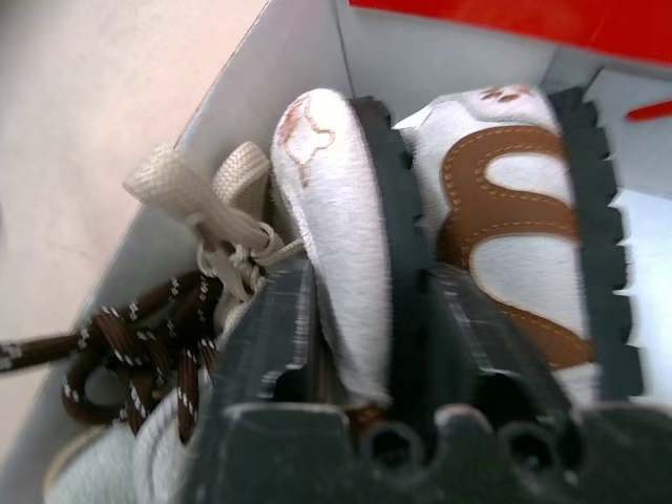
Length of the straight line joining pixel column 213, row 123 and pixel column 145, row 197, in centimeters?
3.6 centimetres
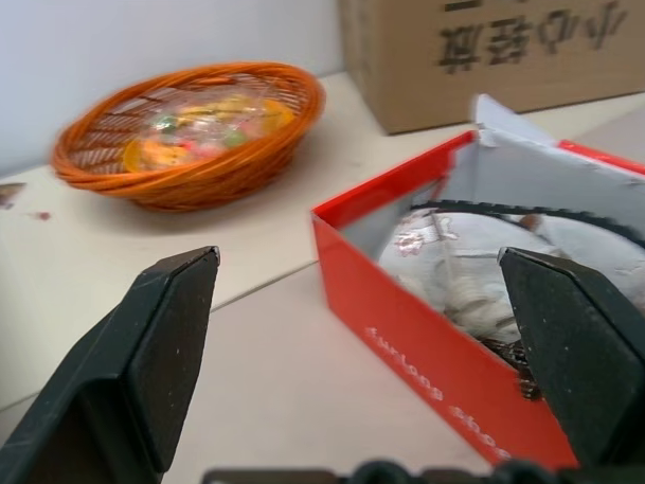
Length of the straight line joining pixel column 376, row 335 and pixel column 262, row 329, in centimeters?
8.2 centimetres
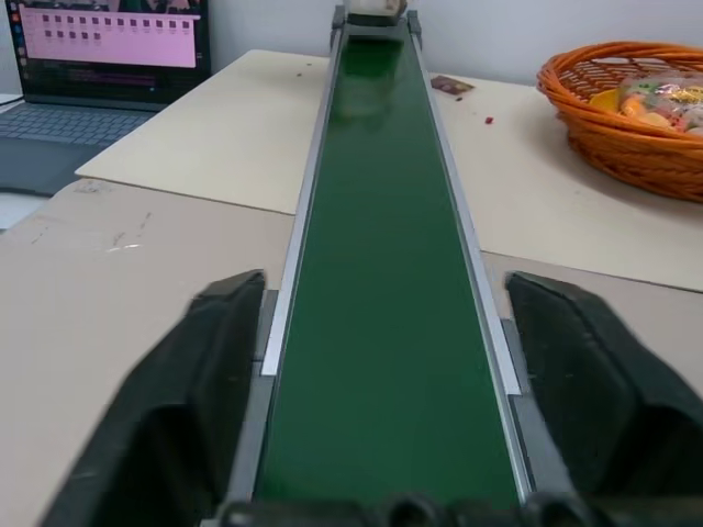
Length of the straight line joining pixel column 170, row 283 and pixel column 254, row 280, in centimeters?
19.7 centimetres
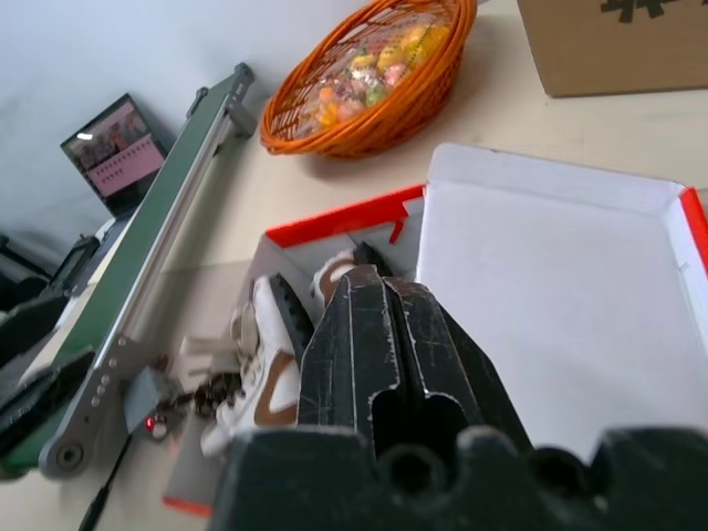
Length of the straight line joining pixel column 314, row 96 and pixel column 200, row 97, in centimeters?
32.2 centimetres
